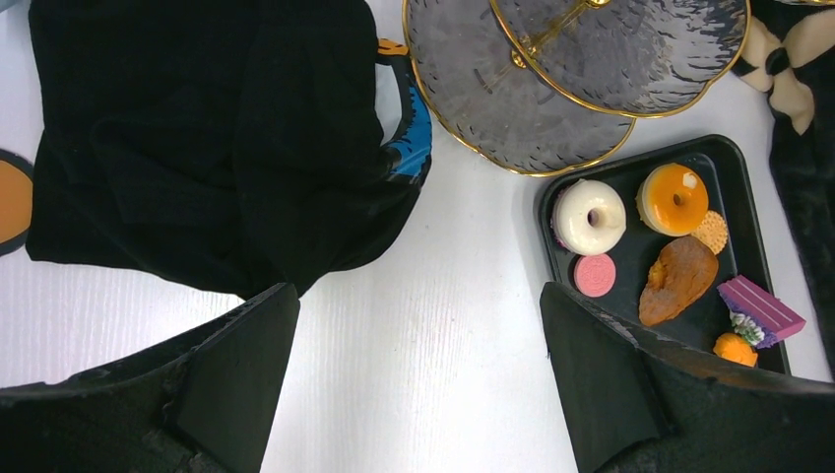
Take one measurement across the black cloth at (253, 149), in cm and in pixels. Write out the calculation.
True size ≈ 27.7 cm
Edge pixels: (38, 149), (430, 149)
Apparent size = 430 − 38 = 392 px
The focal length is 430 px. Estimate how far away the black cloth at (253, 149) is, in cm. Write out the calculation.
Depth = focal length × true size / apparent size = 430 × 27.7 / 392 = 30.4 cm
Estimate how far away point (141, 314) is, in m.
0.322
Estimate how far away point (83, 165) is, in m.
0.283
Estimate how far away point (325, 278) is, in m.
0.355
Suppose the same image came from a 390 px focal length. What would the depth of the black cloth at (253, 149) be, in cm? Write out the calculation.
Depth = focal length × true size / apparent size = 390 × 27.7 / 392 = 27.6 cm
